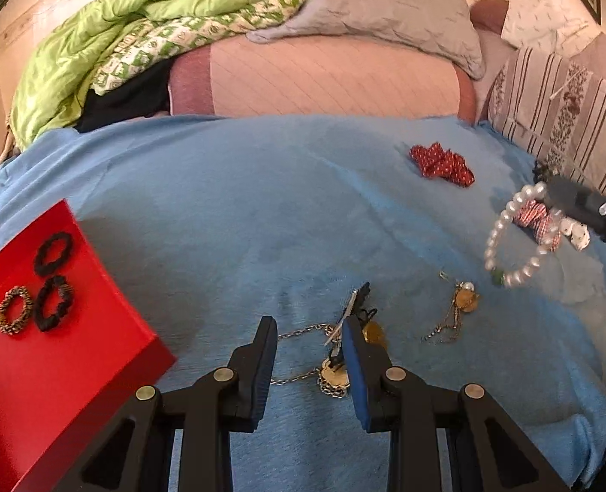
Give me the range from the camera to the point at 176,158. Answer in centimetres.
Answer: 33 centimetres
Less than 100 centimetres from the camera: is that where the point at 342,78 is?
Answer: yes
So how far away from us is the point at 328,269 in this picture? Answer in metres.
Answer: 0.21 metres
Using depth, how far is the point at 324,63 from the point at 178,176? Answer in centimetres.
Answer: 40 centimetres
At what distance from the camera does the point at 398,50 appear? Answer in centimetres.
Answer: 49 centimetres
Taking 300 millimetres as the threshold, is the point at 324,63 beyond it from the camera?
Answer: yes
